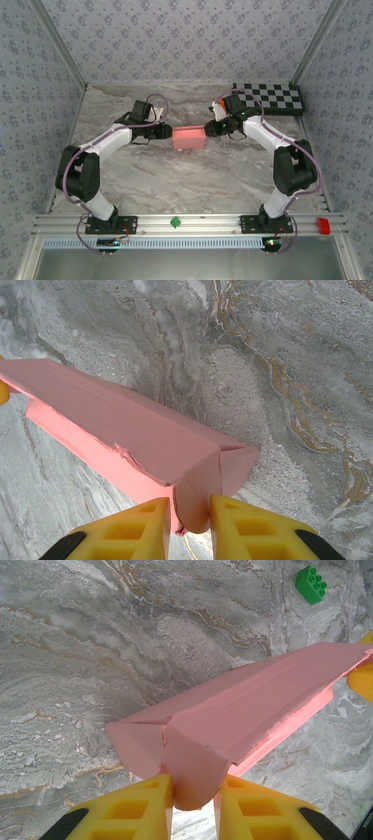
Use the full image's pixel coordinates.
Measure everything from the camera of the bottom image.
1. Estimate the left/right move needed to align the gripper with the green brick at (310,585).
6.9 inches right
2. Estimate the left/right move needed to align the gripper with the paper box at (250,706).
1.1 inches right
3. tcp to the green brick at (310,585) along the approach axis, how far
About 12.3 inches
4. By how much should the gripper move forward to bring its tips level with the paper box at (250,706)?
About 1.1 inches
